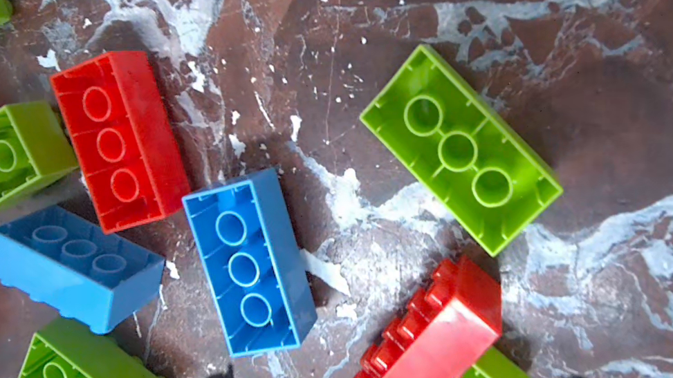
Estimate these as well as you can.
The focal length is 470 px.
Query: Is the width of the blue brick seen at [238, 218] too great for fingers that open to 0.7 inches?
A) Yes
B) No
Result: A
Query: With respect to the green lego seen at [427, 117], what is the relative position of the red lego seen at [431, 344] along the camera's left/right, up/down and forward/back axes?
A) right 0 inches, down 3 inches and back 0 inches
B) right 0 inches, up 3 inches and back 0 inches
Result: A
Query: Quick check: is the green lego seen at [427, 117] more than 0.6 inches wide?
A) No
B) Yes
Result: B
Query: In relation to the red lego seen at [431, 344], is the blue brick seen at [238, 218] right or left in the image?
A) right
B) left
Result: B
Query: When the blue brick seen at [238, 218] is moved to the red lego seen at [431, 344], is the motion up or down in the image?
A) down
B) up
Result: A
